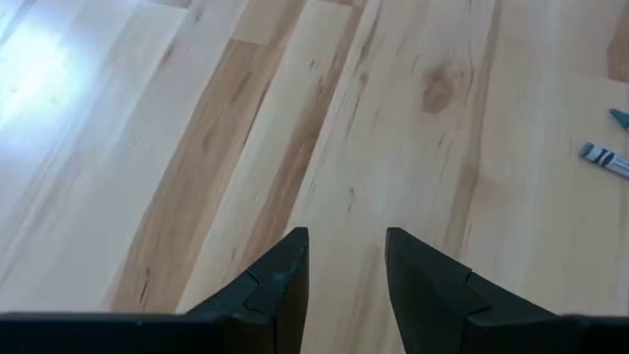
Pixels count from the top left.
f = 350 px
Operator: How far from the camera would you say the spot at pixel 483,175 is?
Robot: 20.7 centimeters
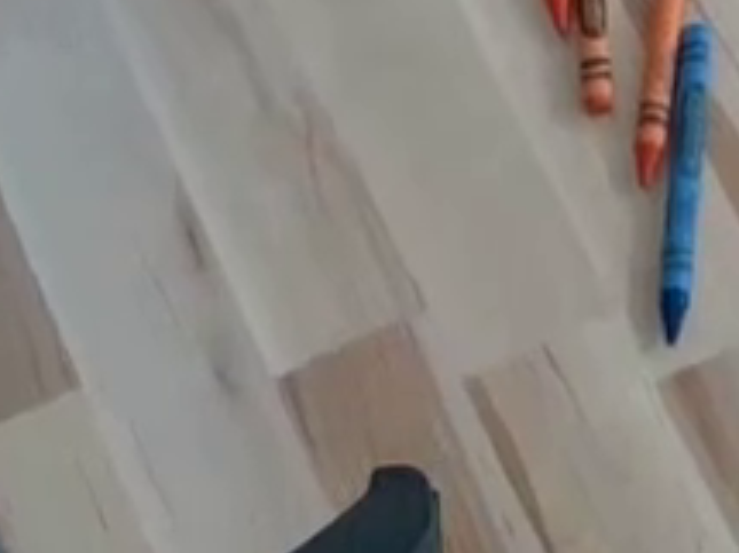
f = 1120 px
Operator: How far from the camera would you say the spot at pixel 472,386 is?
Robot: 29.2 centimeters
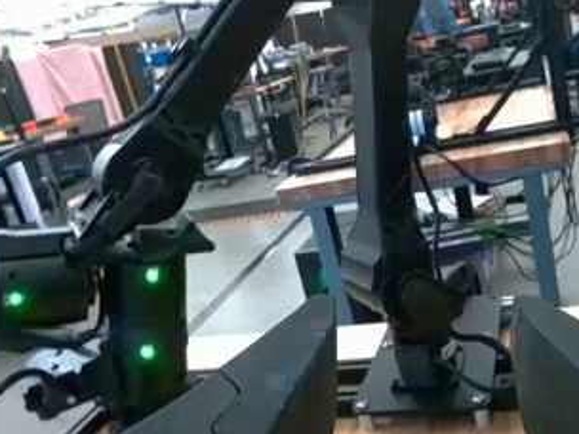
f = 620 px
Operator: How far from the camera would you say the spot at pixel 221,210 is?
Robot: 536.2 centimeters
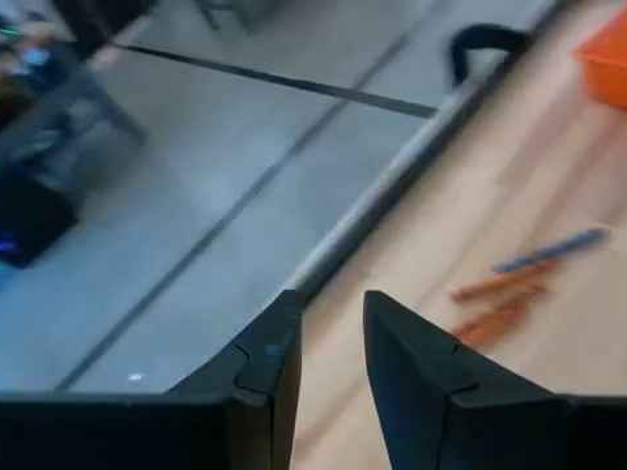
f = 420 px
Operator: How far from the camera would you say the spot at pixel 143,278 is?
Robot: 202.3 centimeters
